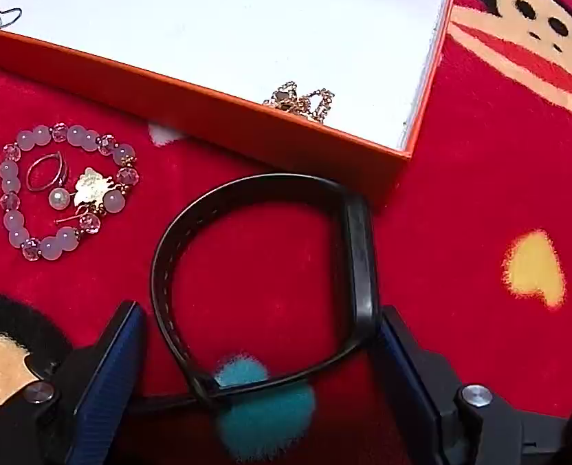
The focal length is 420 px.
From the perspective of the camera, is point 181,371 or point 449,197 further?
point 449,197

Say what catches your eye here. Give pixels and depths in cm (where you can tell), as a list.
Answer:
- gold chain (302, 102)
- orange tray (178, 90): 12.3 cm
- black wristband (264, 279): 12.9 cm
- pink bead bracelet (64, 190)
- blanket (563, 203): 14.2 cm

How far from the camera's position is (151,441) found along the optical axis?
0.334ft

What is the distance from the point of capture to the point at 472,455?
6.2cm

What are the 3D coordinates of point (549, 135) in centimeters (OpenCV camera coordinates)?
(11.8, -4.0, 15.8)

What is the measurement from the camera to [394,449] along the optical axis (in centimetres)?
10.4

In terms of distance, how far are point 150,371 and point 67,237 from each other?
51 millimetres

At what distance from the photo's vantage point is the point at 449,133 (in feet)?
0.500

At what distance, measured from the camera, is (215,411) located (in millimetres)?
106

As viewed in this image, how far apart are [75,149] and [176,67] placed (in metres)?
0.057

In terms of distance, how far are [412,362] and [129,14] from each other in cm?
20.0

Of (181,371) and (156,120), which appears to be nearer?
(181,371)

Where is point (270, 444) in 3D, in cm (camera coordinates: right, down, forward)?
(-0.3, 5.7, 10.4)

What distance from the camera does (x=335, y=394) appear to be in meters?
0.110

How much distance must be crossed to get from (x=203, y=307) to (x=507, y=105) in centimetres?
15.1

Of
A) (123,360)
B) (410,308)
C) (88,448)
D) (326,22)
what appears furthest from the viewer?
(326,22)

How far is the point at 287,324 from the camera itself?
12.3cm

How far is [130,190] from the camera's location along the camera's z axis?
0.444 ft
